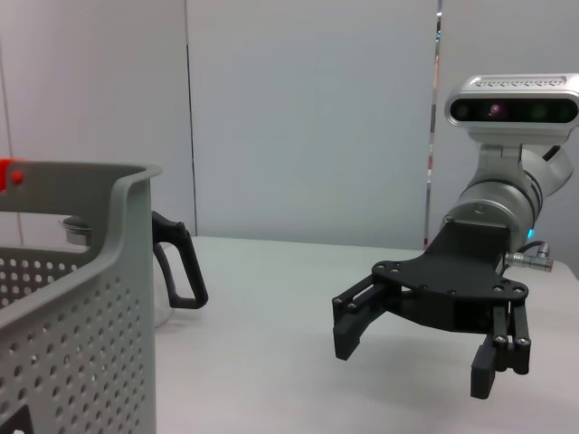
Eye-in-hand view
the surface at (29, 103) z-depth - 58.9 cm
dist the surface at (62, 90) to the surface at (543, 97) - 50.9 cm
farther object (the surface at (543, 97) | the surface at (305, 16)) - the surface at (305, 16)
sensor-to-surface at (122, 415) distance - 30.7 cm
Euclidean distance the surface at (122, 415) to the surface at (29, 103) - 40.7 cm
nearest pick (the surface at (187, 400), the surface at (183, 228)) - the surface at (187, 400)
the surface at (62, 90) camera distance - 63.9 cm
